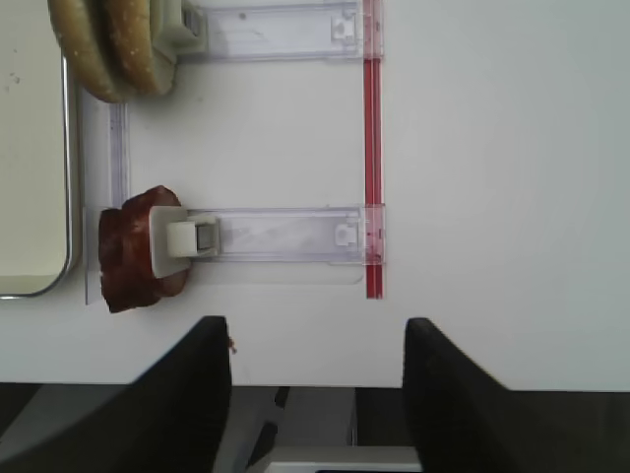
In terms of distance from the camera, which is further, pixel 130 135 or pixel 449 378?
pixel 130 135

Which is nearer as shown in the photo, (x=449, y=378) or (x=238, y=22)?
(x=449, y=378)

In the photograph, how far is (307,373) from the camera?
1.010 feet

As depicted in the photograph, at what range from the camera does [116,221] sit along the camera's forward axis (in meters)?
0.264

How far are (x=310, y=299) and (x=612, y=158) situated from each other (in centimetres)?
20.4

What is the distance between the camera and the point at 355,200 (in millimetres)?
304

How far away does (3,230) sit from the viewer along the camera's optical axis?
12.44 inches

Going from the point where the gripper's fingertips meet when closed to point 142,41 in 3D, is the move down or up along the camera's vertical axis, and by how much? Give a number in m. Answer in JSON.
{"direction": "up", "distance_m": 0.120}

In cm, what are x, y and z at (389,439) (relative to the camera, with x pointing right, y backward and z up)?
(4.6, -31.2, -14.0)

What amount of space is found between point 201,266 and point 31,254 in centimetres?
11.2

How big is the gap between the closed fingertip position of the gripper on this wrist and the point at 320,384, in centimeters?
20.1

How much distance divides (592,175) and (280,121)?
195 mm

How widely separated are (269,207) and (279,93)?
0.073 metres

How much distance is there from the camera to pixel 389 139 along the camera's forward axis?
0.991ft

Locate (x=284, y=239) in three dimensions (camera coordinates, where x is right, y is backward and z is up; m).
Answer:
(-0.021, -0.307, -0.012)

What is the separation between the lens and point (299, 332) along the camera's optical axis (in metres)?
0.308

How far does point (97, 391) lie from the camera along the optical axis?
31.6 cm

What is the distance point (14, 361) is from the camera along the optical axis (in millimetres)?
318

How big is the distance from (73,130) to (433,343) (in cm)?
28.4

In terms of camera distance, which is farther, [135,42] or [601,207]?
[601,207]

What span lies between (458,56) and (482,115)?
0.130ft

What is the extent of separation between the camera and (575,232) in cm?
29.7

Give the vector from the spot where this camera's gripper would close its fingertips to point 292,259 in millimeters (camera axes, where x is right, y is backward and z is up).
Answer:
(-16, -187, 9)

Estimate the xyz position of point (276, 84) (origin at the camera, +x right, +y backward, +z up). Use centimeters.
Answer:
(-2.6, -30.6, 8.7)

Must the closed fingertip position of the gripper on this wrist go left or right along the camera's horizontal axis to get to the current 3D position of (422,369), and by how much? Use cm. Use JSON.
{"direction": "right", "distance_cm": 2.2}

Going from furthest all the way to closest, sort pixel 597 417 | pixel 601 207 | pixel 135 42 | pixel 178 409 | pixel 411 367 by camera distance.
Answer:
pixel 597 417 → pixel 601 207 → pixel 135 42 → pixel 411 367 → pixel 178 409

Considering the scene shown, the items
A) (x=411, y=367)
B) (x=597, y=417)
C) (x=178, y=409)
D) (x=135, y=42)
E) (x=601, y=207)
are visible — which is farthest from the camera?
(x=597, y=417)
